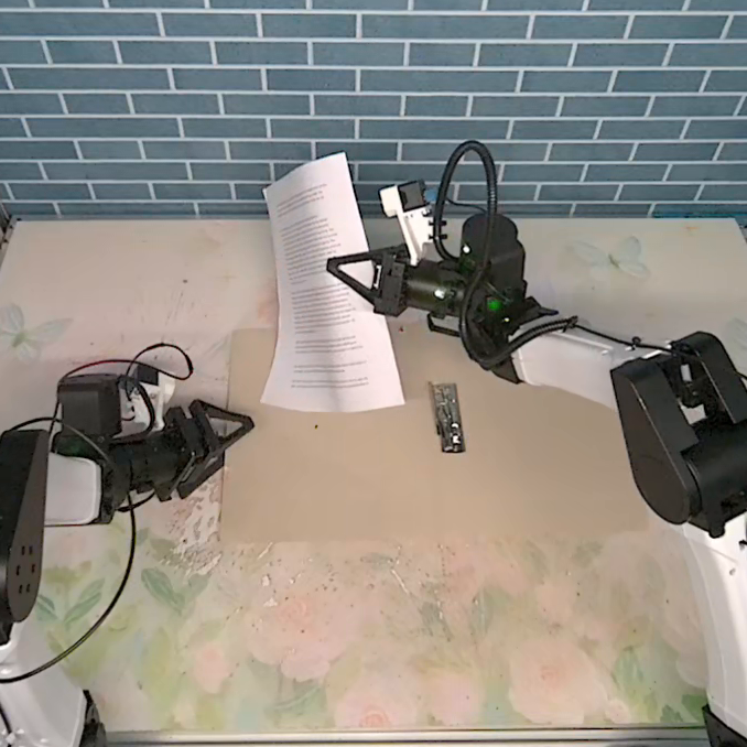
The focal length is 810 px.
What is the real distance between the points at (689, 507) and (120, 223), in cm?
94.2
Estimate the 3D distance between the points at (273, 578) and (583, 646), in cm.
33.5
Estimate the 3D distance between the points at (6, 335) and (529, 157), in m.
0.781
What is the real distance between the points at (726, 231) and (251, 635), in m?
0.913
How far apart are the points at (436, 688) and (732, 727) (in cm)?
27.7
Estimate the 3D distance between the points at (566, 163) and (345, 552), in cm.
64.7
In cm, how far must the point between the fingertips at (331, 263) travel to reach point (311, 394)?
17.8
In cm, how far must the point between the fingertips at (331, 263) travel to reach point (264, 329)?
20.7
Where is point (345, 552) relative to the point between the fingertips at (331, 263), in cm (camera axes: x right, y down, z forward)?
1.7, 32.6, -3.5
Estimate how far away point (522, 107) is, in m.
1.121
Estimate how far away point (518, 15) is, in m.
1.017
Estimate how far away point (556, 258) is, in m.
1.219
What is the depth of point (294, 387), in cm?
104.3
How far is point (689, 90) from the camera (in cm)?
110.4
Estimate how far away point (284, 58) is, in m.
1.063
